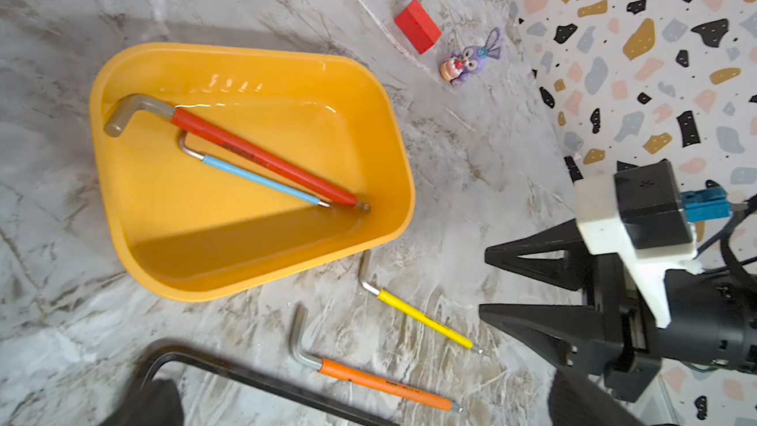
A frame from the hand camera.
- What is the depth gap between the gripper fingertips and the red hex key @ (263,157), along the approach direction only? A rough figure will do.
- 10 in or so.
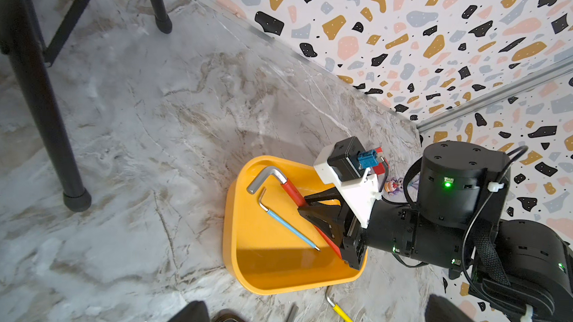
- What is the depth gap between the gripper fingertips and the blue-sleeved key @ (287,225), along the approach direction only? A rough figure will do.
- 9 in or so.
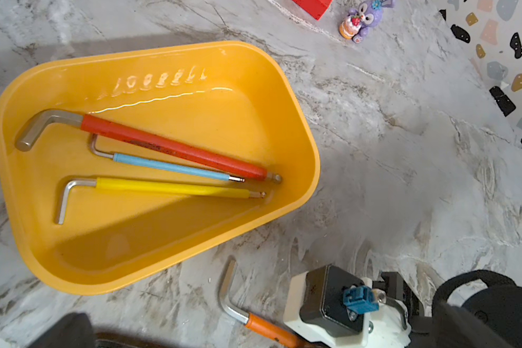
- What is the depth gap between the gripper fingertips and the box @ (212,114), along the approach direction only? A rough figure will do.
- 11 in or so.
